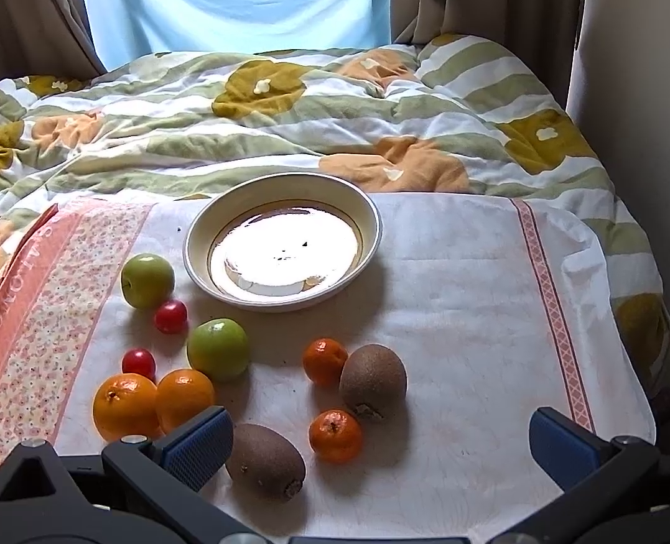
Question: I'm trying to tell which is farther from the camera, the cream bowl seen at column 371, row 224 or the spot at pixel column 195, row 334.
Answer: the cream bowl seen at column 371, row 224

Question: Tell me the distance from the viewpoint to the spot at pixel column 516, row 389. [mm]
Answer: 351 millimetres

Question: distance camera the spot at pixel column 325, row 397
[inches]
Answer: 14.2 inches

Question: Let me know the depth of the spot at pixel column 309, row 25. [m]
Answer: 1.490 metres

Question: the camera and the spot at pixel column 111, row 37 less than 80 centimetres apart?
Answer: no

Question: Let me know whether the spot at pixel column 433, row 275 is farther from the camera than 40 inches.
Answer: no

